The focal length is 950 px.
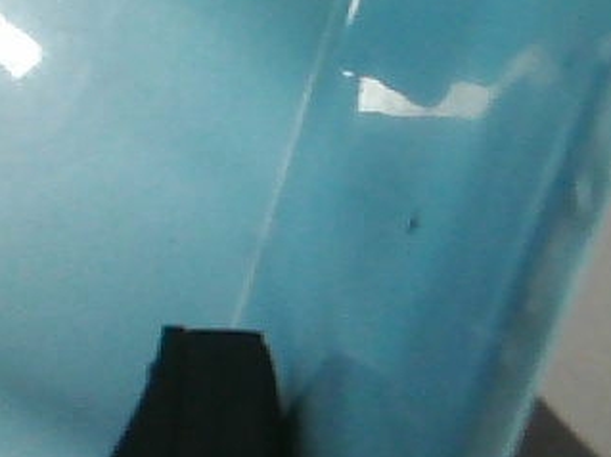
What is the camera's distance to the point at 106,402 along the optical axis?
0.560ft

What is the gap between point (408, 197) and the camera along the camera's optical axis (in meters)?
0.09

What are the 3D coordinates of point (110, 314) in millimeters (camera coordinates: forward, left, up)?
(160, 32, -14)

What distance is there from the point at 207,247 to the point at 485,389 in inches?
3.75

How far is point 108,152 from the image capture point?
0.15m

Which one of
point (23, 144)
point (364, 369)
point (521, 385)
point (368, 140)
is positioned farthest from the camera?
point (23, 144)

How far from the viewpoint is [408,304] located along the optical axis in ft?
0.27

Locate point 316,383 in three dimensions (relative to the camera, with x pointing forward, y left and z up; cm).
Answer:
(9.9, -0.1, -1.6)

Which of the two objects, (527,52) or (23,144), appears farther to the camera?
(23,144)

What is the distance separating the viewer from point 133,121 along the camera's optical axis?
149 millimetres

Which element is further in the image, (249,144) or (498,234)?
(249,144)

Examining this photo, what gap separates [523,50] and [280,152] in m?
0.08

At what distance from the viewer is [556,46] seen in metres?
0.07

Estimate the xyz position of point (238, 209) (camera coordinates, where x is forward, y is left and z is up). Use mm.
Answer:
(154, 11, 3)

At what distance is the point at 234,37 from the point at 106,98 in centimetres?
2.2

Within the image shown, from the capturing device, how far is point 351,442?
0.08m

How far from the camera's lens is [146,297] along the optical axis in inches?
6.35

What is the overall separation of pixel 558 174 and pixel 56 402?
0.11 meters

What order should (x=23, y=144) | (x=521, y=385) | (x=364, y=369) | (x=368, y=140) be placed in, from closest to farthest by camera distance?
(x=521, y=385) < (x=364, y=369) < (x=368, y=140) < (x=23, y=144)

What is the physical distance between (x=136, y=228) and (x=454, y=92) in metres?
0.08

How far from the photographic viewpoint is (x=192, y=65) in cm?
14.8

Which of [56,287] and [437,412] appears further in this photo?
[56,287]
